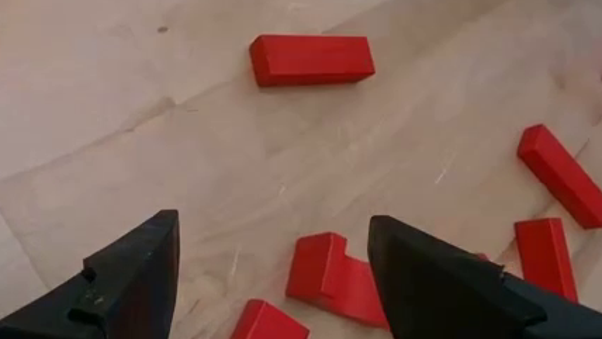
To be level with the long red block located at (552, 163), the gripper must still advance 8.7 inches.
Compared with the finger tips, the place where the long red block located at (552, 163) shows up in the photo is higher.
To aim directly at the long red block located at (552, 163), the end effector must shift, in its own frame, down.
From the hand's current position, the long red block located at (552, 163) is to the right.
